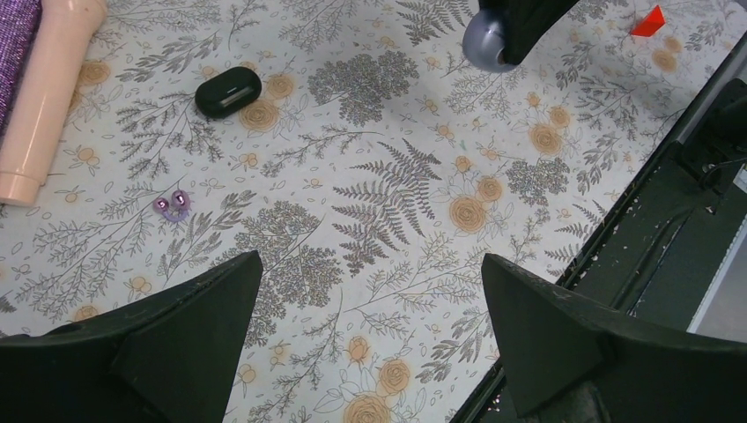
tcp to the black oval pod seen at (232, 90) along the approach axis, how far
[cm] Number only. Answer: 24.4
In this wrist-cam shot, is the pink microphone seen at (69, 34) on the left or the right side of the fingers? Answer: left
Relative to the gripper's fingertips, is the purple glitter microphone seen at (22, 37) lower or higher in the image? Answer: higher
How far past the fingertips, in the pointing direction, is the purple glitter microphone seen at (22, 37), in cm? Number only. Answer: 25.2
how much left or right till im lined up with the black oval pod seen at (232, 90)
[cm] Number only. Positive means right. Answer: -13.6
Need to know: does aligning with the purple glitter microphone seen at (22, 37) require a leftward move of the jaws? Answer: yes
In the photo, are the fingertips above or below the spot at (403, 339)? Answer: above
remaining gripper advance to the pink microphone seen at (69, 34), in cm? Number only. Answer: 26.3
